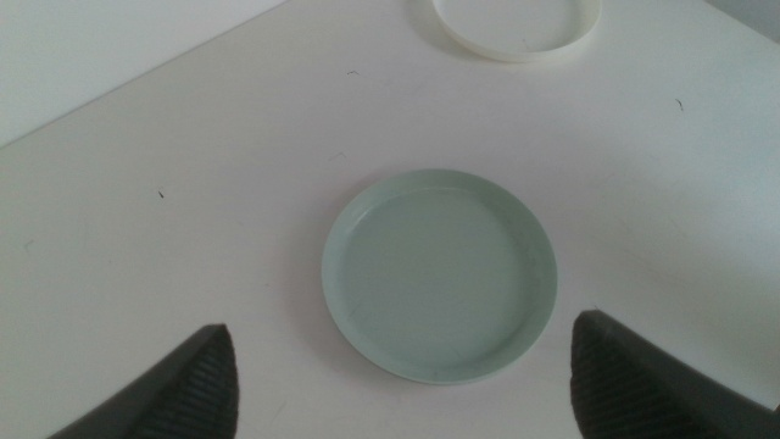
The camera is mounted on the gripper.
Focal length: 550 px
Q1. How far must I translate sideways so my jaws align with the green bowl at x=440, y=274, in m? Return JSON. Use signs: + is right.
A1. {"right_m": 0.040}

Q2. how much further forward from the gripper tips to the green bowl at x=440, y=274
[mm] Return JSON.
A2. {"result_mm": 319}

